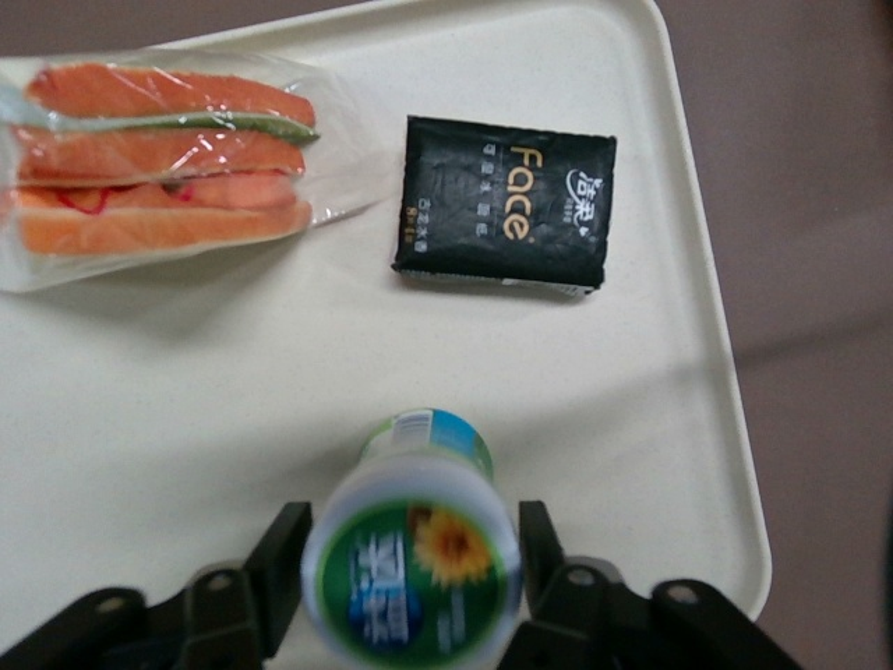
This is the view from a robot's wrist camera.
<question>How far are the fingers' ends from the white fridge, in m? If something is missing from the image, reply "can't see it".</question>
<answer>can't see it</answer>
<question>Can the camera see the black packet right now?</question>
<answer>yes</answer>
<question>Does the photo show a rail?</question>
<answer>no</answer>
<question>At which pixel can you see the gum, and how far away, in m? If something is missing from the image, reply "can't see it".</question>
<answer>[410, 570], 0.13 m</answer>
